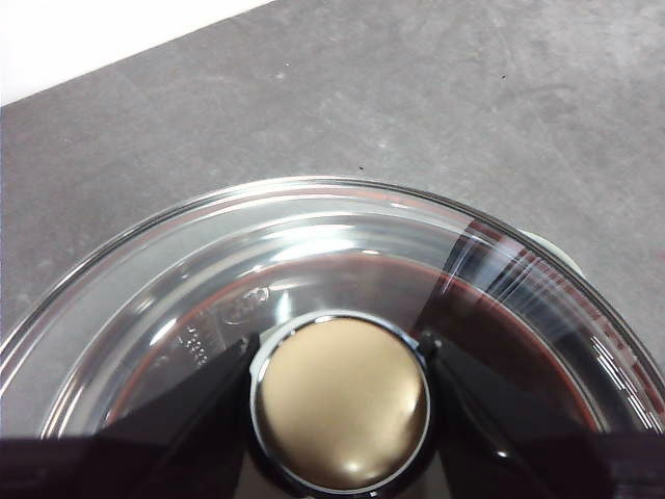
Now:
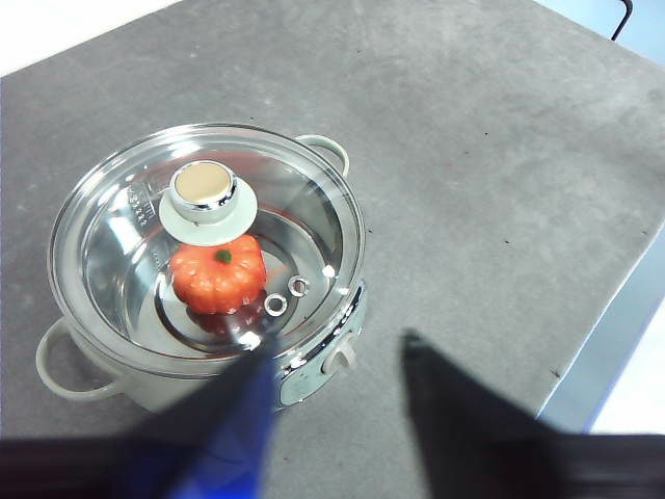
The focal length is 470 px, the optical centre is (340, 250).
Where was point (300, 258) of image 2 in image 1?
hidden
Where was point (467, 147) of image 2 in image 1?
out of view
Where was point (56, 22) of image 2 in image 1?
[104, 24]
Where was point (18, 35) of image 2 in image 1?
[51, 40]
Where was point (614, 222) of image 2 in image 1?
out of view
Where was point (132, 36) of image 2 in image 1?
[202, 48]
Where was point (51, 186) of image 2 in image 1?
[73, 263]
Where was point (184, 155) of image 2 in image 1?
[291, 266]
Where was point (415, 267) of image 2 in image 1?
hidden
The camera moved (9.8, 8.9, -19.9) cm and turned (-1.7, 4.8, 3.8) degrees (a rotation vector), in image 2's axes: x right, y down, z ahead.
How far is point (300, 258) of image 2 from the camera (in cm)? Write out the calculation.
In image 1: hidden, so can't triangulate
Depth ≈ 48.9 cm
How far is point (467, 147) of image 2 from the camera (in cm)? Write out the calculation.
In image 1: out of view, so can't triangulate
Depth ≈ 64.6 cm
